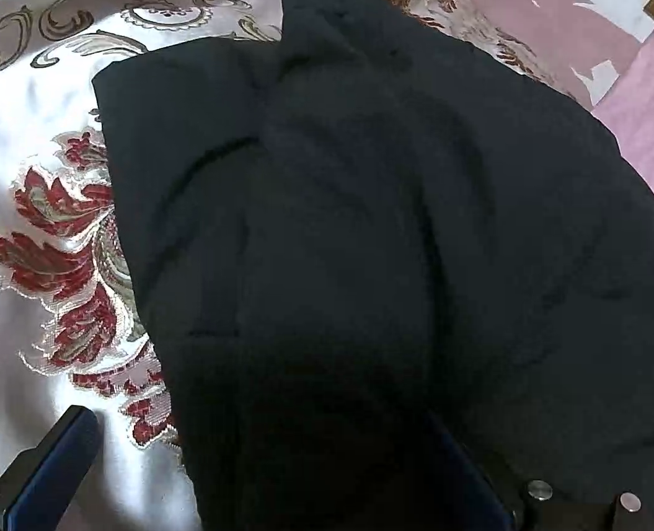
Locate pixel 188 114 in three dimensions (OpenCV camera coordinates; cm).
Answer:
(-4.7, -5.5, 12.1)

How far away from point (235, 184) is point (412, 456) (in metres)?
0.101

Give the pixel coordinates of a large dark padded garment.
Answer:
[390,241]

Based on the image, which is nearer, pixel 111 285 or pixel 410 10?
pixel 111 285

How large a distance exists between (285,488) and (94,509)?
0.194 ft

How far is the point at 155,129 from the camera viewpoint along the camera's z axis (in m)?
0.116

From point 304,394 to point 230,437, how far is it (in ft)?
0.076

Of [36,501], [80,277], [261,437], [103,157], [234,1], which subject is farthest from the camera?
[234,1]

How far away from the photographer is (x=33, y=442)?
77mm

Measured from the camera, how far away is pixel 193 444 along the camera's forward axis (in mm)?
92

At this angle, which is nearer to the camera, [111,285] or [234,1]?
[111,285]

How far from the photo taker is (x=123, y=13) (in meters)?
0.186

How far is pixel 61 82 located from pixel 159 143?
0.319 feet

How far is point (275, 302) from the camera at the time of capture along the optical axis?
0.338ft

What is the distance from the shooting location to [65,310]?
0.107m

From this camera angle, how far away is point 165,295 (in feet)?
0.336

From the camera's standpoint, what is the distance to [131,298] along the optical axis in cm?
12.2

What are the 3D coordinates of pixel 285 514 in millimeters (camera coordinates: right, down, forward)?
(-9, 65, 85)
